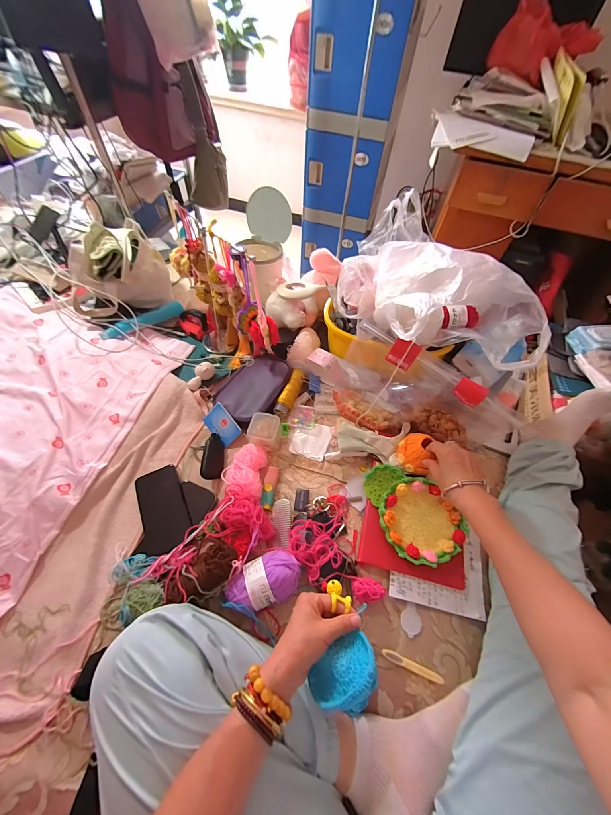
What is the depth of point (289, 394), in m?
0.642
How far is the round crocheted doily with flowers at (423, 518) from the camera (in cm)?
52.0
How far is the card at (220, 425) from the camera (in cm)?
62.3
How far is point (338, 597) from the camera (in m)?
0.407
